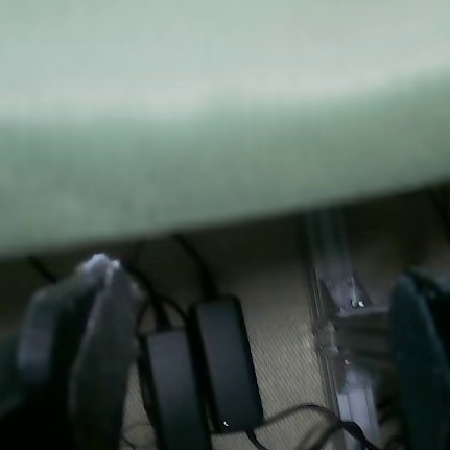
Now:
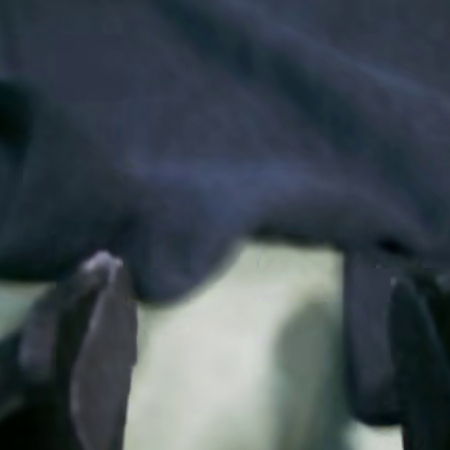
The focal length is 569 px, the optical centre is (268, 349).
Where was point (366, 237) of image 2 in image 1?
out of view
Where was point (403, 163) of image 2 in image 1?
out of view
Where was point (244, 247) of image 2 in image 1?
out of view
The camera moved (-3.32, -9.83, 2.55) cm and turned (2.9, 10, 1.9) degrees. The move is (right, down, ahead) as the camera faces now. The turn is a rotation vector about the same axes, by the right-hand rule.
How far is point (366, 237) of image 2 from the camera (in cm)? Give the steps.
In image 1: out of view, so can't triangulate
Depth: about 13.4 cm
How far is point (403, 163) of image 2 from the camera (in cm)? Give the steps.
In image 1: out of view, so can't triangulate
Depth: about 13.8 cm
